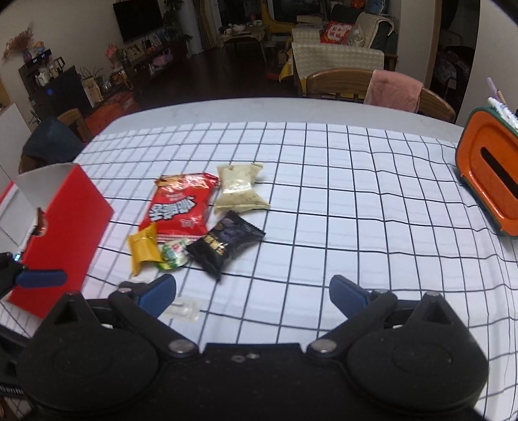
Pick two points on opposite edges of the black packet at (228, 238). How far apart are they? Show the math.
Physical size: about 7.2 cm
Opposite edges: (201, 265), (246, 221)
Size in pixels = sqrt((246 - 201)^2 + (265 - 221)^2) = 63 px
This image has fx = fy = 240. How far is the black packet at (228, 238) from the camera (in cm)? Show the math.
Depth = focal length * physical size / size in pixels = 240 * 7.2 / 63 = 27.4 cm
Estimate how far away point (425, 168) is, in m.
0.327
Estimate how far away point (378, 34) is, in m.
1.236
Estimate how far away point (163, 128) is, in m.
0.490
